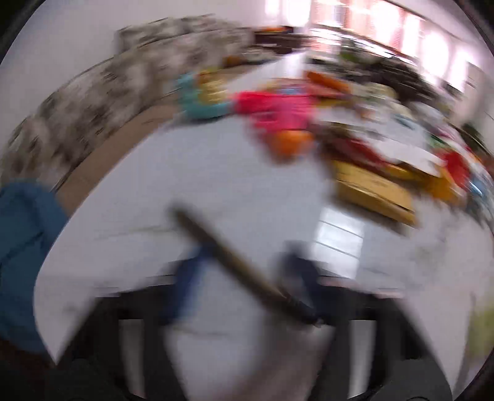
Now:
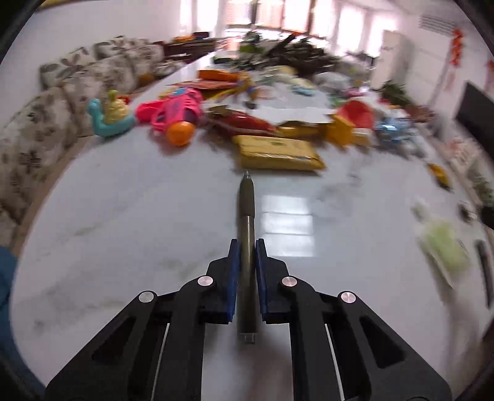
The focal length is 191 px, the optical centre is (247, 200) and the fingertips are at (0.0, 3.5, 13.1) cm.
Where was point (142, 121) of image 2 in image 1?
[239, 112]
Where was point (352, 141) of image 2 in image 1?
[445, 197]
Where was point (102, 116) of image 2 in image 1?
[194, 94]
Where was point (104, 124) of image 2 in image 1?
[197, 104]
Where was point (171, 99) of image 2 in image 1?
[281, 97]
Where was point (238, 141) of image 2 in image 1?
[341, 167]
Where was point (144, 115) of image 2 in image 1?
[243, 106]
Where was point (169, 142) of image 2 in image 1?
[272, 148]
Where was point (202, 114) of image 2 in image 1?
[313, 124]
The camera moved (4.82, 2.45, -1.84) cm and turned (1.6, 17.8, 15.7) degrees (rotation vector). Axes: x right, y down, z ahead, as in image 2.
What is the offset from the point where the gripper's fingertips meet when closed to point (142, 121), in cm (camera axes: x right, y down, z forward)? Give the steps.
Match in image 1: (239, 112)
Lens distortion: too large to triangulate
Depth by eye ≈ 25.2 cm
Right of the camera ≈ -16.7 cm
Down from the camera ≈ -12.6 cm
From the fingertips = (right, down, depth) - fingertips = (-16.7, -12.6, 25.2) - (0.0, 3.5, 13.1) = (-16.7, -16.1, 12.1) cm
If I closed now, would that point be between the fingertips? no
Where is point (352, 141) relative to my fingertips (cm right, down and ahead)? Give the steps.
Match in image 1: (445, 197)
Lens distortion: too large to triangulate
Depth by eye ≈ 23.2 cm
Right of the camera ≈ 14.9 cm
Down from the camera ≈ -8.4 cm
From the fingertips = (right, down, depth) - fingertips = (14.9, -8.4, 23.2) - (0.0, 3.5, 13.1) = (14.9, -11.9, 10.1) cm
If I closed now, would that point be between the fingertips? no
